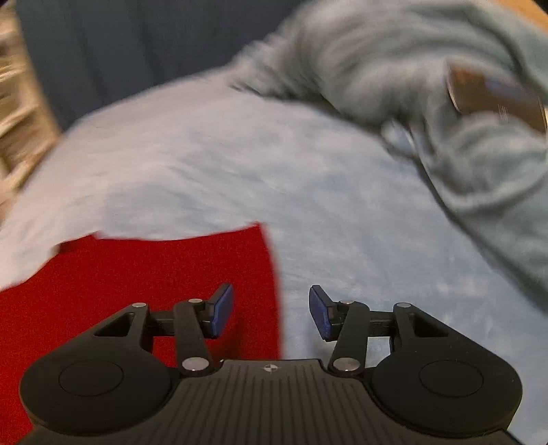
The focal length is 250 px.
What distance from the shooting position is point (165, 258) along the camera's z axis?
0.266 metres

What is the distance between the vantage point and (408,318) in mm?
79

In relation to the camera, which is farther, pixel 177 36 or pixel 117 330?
pixel 177 36

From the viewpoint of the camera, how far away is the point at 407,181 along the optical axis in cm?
34.0

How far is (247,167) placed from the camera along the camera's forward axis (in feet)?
1.352

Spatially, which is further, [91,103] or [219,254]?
[91,103]

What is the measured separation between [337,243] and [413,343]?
0.740 feet

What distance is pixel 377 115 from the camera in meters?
0.421

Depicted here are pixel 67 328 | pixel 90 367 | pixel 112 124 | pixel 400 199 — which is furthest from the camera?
pixel 112 124

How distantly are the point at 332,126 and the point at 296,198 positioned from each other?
234 mm

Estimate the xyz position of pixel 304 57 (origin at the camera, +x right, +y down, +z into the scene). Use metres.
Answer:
(0.070, -0.382, 0.472)

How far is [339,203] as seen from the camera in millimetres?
328

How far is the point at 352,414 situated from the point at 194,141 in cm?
55.9

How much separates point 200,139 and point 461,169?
1.610 feet

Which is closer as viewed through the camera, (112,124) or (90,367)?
(90,367)

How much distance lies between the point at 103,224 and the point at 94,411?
0.417m

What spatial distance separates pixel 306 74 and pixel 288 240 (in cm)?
44.3

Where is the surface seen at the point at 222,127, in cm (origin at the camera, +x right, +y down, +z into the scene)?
(-11.4, -23.4, 54.6)

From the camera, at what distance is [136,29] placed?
753 mm

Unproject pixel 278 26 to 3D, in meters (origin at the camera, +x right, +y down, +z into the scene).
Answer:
(0.027, -0.947, 0.915)

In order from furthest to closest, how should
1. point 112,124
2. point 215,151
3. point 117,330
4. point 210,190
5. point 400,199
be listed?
point 112,124 → point 215,151 → point 210,190 → point 400,199 → point 117,330

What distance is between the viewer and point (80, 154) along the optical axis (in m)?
0.635

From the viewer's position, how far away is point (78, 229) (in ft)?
1.204
